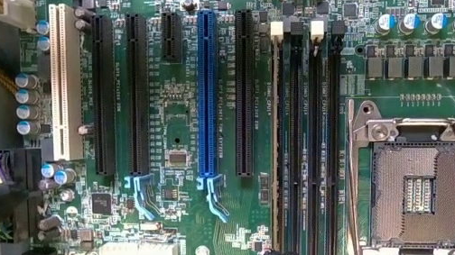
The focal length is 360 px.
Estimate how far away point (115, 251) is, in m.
0.20
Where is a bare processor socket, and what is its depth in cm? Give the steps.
Position in the image: (418, 195)
Endpoints: (419, 246), (421, 143)
Apparent size = sqrt((421 - 419)**2 + (246 - 143)**2) = 103 px
Real size ~ 5.7 cm
Depth = focal length * real size / apparent size = 360 * 5.7 / 103 = 19.9 cm
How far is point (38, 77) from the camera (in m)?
0.21
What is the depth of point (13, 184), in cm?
16.7
